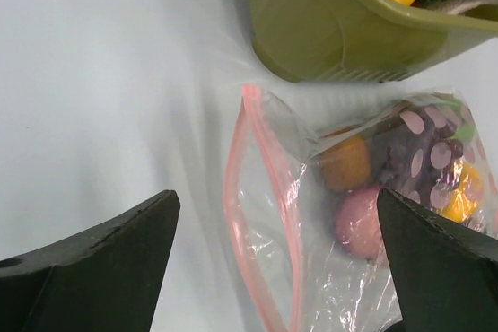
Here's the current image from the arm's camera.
Need depth of the food from the camera. Use millimetres. A rough figure will do.

335

my fingertips and the zipper, less than 140 millimeters apart? (Y/N)

Y

Looking at the gripper, is the food off to its left or its right?

right

